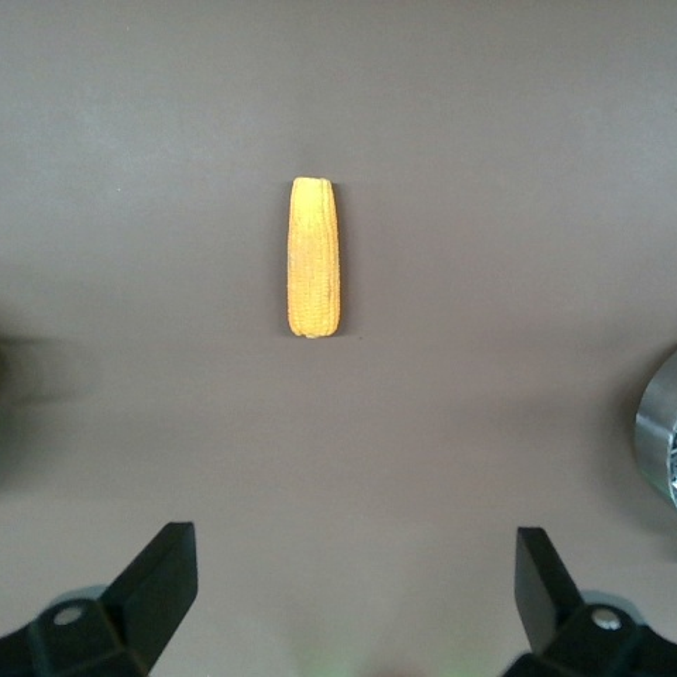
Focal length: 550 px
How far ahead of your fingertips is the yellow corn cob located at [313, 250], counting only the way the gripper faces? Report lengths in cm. Around 36.8 cm to go.
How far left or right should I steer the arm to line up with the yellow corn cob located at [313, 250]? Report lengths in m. Close to 0.065 m to the left.
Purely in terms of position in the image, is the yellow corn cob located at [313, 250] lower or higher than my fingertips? In the image, the yellow corn cob located at [313, 250] appears higher than the fingertips.
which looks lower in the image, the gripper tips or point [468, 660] In the image, point [468, 660] appears lower than the gripper tips.
